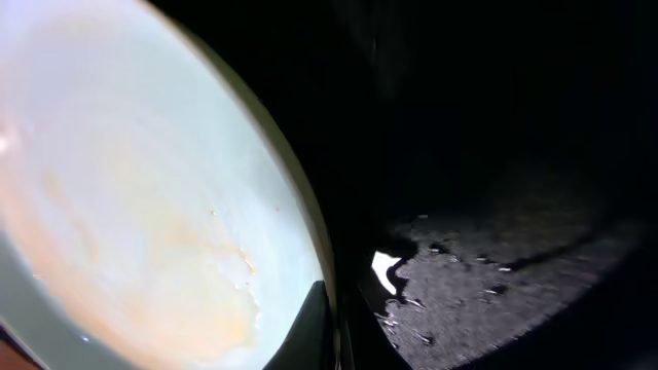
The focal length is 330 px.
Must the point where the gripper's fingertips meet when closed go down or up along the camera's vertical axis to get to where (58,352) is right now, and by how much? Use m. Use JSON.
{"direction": "down", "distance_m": 0.036}

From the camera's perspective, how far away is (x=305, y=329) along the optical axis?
66 mm

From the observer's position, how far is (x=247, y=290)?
0.338 ft

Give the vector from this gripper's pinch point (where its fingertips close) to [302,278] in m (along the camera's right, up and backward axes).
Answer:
(-0.006, 0.008, -0.001)

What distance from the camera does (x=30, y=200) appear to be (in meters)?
0.121

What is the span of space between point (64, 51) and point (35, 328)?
11.6 centimetres

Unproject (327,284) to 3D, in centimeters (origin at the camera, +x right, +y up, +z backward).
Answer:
(0.0, -2.7, -9.1)

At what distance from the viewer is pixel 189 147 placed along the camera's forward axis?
94 mm

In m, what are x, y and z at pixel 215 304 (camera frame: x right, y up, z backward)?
(-0.036, -0.040, -0.109)

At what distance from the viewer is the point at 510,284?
0.332 feet

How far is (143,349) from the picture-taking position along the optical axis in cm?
13.0

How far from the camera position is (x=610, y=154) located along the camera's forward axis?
3.30 inches

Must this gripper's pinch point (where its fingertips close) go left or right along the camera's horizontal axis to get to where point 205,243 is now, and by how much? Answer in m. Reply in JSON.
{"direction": "left", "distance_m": 0.037}

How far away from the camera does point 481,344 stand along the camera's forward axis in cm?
11.0

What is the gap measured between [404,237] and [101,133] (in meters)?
0.100

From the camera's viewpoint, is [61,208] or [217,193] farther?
[61,208]

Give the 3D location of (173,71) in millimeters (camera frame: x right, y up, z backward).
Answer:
(-41, 30, -88)

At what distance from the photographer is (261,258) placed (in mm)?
97

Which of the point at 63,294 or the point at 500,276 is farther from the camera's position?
the point at 63,294

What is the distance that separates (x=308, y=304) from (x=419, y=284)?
0.048m

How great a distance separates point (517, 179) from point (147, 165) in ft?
0.351

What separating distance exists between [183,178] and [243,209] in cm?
2.0

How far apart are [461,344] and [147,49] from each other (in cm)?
13.2

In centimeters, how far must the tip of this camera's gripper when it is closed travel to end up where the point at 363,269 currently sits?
2.4

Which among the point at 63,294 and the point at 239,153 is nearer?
the point at 239,153
